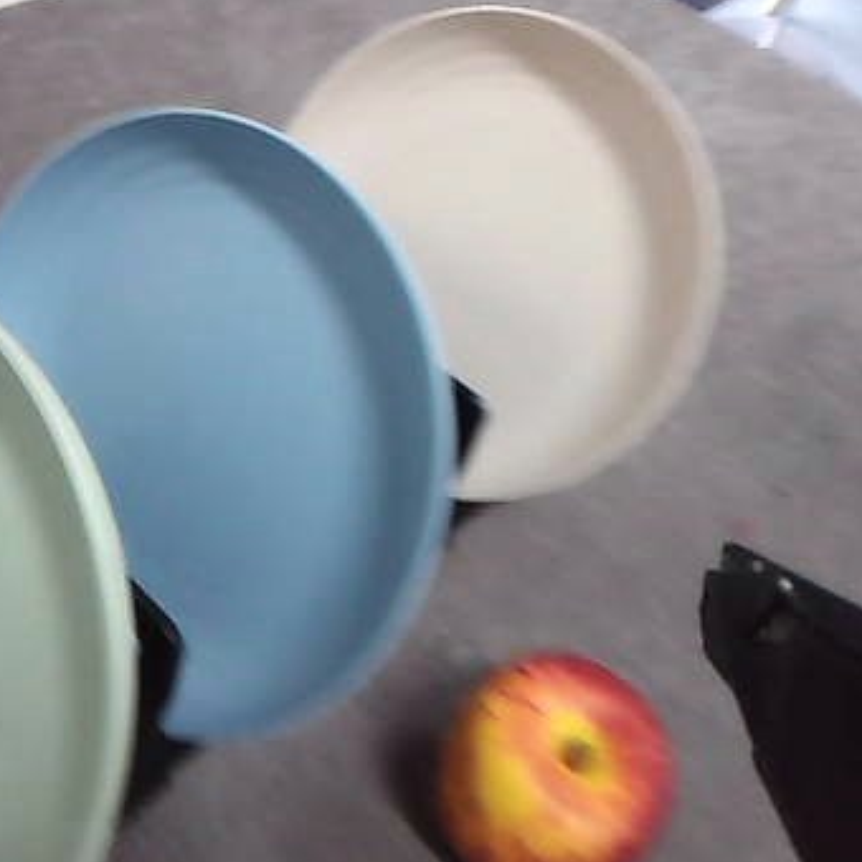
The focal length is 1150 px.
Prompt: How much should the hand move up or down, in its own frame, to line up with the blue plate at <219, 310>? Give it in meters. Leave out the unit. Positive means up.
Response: -0.051

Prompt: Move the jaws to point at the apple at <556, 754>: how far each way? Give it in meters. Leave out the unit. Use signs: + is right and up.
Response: [0.071, -0.169]

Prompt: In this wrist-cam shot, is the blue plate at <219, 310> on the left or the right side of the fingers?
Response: left

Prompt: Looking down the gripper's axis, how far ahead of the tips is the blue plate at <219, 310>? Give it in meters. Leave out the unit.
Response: 0.260

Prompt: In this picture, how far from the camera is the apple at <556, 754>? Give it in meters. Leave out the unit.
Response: 0.358

